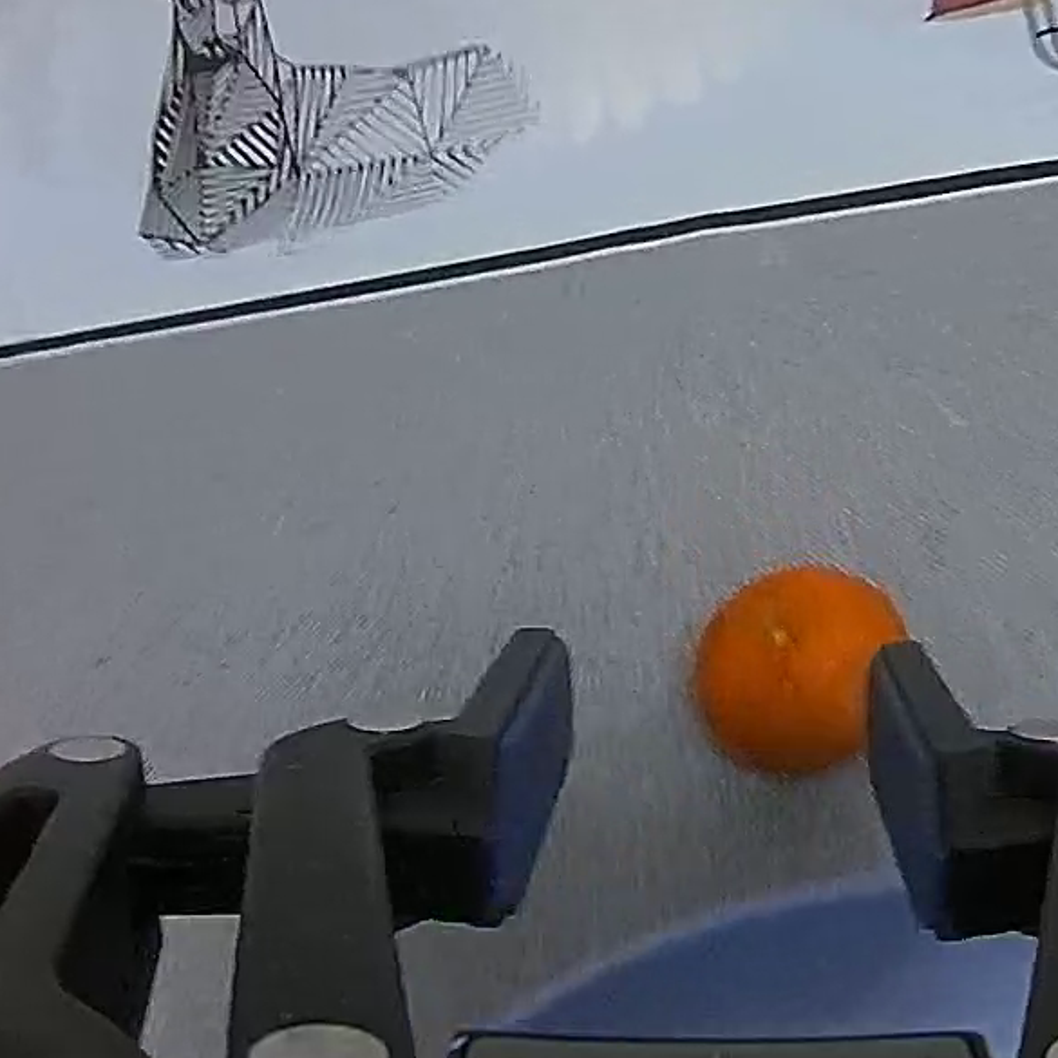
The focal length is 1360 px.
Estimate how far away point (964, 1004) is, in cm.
18.5
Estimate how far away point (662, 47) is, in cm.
36.3
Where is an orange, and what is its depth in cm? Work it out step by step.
Pixel: (787, 653)
Edges: (752, 765), (829, 568)
Span in pixels = √((829 - 752)² + (765 - 568)²) = 212 px
True span ≈ 3.7 cm
Depth = focal length × true span / span in pixels = 1360 × 3.7 / 212 = 23.7 cm
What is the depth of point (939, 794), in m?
0.101
